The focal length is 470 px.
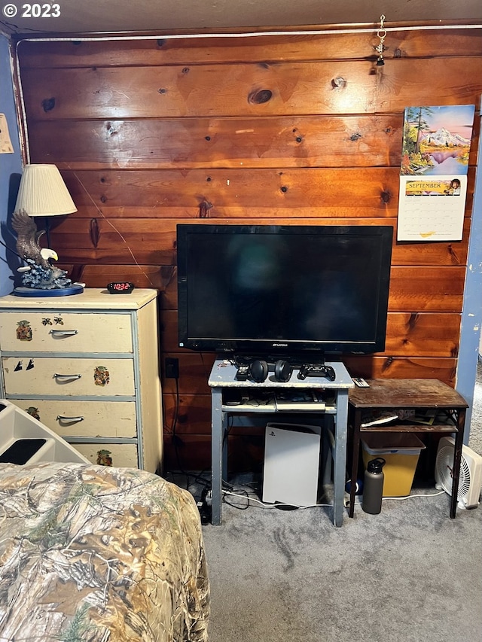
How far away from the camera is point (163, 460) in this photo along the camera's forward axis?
2.52 m

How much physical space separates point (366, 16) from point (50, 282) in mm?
1793

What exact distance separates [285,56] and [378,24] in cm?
42

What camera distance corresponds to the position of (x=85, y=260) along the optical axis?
2.40 metres

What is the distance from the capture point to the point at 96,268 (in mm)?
2398

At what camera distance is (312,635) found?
1.56 metres

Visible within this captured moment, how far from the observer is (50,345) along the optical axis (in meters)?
2.02

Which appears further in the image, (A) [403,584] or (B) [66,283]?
(B) [66,283]

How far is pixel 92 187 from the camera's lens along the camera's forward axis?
7.63 ft

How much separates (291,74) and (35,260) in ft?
4.73

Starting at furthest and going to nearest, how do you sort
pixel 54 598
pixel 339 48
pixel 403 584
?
1. pixel 339 48
2. pixel 403 584
3. pixel 54 598

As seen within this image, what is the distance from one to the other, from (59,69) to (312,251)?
148 centimetres

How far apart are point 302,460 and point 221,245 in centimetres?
105

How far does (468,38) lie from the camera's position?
2074mm

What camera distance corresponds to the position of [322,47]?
2.12 meters

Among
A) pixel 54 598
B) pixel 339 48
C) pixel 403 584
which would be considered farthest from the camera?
pixel 339 48

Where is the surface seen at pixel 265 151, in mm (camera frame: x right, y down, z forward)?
(116, -801, 2236)

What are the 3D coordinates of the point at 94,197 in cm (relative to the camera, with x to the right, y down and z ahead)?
(-72, -61, 233)

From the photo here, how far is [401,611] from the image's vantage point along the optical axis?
1655 mm

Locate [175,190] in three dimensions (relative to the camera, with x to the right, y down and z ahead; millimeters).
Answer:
(-320, -633, 2299)

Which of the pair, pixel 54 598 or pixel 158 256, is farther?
pixel 158 256

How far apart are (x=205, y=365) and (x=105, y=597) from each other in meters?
1.63

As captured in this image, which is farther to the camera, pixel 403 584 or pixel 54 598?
pixel 403 584
